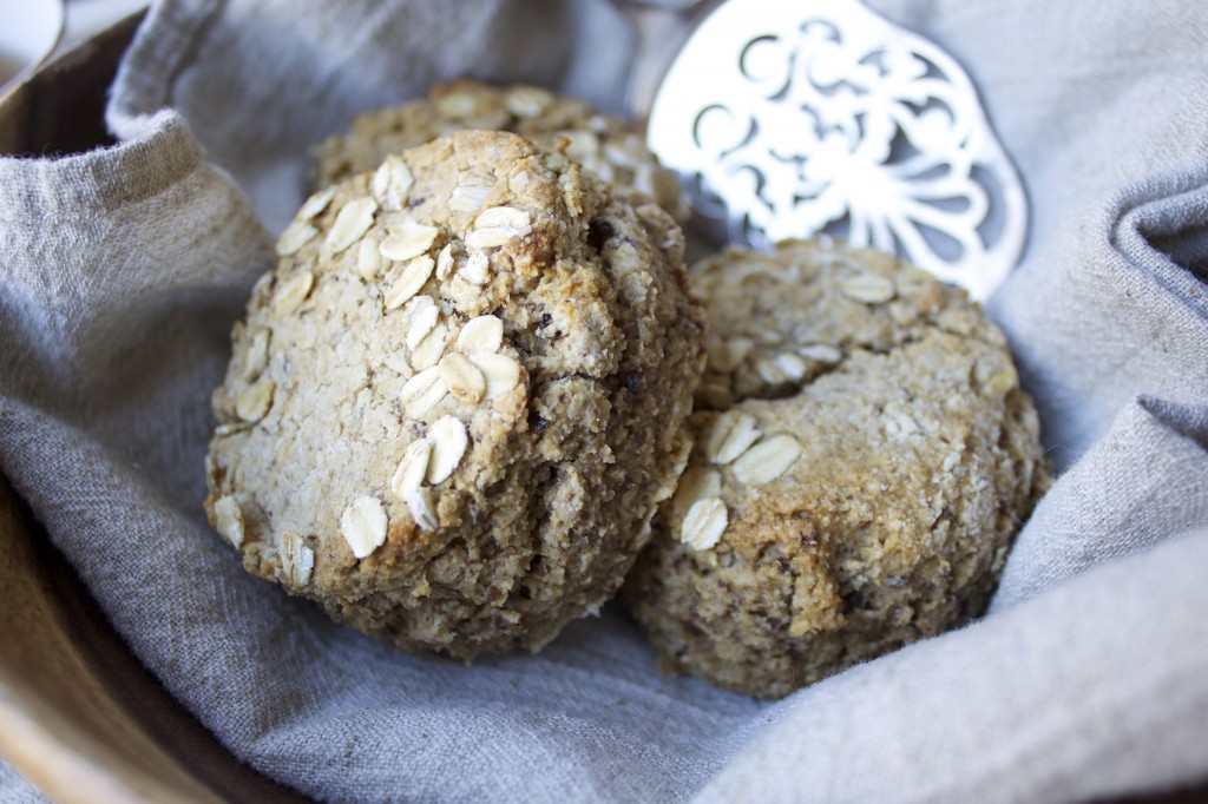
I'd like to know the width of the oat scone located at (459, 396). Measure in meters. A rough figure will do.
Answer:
I'd put it at 0.07 m.
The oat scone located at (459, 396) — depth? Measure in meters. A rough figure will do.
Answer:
The camera is 0.19 m from the oat scone located at (459, 396).
